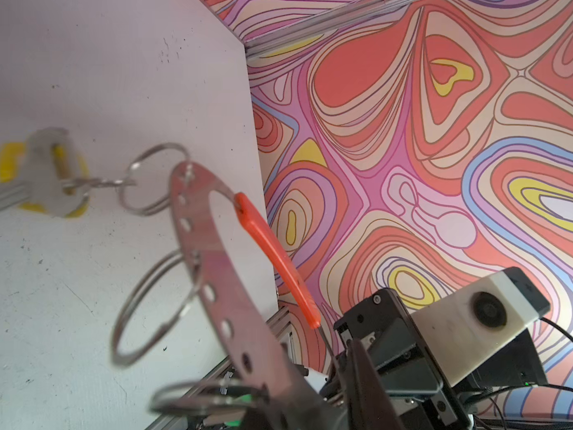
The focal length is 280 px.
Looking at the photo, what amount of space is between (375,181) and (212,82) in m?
0.45

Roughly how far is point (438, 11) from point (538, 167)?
1.446 feet

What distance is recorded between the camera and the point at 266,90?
0.84 meters

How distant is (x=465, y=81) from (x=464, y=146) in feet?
0.50

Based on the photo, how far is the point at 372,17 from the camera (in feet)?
2.36

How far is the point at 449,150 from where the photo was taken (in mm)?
646

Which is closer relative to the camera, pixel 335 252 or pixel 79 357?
pixel 79 357

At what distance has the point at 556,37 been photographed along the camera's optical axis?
0.56 metres

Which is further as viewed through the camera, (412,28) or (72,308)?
(412,28)

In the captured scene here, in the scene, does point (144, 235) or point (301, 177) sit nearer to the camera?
point (144, 235)

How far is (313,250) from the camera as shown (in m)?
0.79

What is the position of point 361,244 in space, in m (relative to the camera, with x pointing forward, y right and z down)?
(0.737, 0.205, 0.074)

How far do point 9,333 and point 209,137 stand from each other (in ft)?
1.34

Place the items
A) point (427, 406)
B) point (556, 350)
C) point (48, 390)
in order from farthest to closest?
1. point (556, 350)
2. point (48, 390)
3. point (427, 406)

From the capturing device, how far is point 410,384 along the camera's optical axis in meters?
0.17

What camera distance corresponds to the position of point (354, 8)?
717mm

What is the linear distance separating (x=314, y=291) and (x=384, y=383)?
0.64 meters

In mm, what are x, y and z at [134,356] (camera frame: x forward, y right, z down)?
(392, -193, 170)

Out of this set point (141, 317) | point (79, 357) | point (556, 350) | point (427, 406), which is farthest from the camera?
point (556, 350)

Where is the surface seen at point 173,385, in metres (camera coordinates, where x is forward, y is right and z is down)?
(0.440, -0.162, 0.232)

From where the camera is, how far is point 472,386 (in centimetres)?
24.2

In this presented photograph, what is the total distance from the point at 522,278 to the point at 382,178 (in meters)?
0.58

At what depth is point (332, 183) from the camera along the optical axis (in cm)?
76.5
